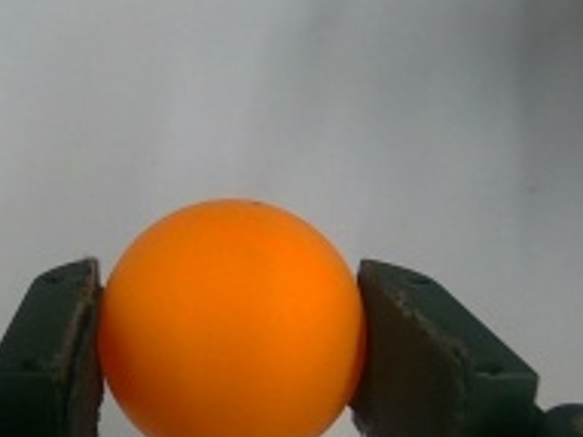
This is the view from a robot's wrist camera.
The distance from the camera to point (10,270) is 0.237 metres.
The distance from the camera to the orange ping-pong ball at (233,328) is 0.074 metres.
The camera's distance to point (56,420) comes out to 0.066 metres.
Seen from the camera, point (526,246) lies at a depth of 0.242 metres.
Of the two, point (300,398) and point (554,99), the farther is point (554,99).
The camera's distance to point (169,163) comes out to 0.258 metres.
